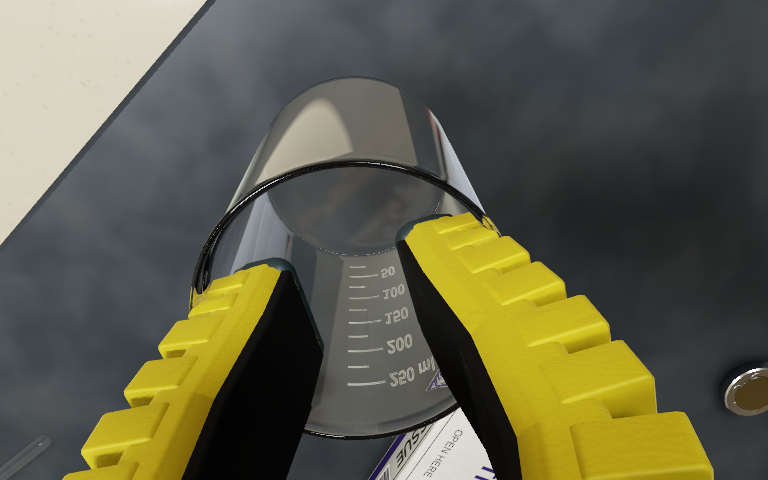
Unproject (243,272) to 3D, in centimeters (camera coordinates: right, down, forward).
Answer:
(-3.2, 0.7, 13.3)

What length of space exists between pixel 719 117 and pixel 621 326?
0.115m

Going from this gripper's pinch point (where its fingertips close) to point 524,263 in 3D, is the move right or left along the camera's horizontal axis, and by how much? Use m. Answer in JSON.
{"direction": "right", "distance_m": 0.032}

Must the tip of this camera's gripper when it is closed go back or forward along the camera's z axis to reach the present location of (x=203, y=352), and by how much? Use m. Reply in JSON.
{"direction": "back", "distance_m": 0.031}

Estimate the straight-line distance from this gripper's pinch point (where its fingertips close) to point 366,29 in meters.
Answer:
0.146

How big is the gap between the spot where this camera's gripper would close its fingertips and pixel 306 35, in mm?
147

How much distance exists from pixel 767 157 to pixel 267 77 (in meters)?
0.233

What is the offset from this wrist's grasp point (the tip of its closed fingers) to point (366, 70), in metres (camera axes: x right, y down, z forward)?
(-0.002, -0.086, 0.113)

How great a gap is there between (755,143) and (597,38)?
94mm

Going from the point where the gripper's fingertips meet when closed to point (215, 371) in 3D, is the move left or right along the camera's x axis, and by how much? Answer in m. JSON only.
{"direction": "left", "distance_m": 0.023}

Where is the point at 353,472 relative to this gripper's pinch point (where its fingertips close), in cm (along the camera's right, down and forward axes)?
(-1.2, 12.4, 21.3)

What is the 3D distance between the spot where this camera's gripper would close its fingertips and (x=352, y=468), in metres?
0.244

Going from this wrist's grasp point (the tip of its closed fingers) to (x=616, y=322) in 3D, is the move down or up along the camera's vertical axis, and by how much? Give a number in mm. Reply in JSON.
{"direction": "down", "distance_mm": 29}

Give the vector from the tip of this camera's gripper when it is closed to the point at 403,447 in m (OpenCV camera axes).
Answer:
(0.017, 0.100, 0.187)

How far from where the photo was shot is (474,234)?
12.1 cm

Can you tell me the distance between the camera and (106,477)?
84 mm

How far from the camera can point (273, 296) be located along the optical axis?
4.92 inches

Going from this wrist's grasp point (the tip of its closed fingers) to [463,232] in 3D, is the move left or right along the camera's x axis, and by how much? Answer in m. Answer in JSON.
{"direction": "right", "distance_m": 0.022}

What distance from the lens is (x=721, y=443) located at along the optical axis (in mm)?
357

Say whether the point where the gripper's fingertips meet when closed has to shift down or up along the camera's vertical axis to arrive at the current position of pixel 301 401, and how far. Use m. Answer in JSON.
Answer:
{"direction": "down", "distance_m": 0.020}
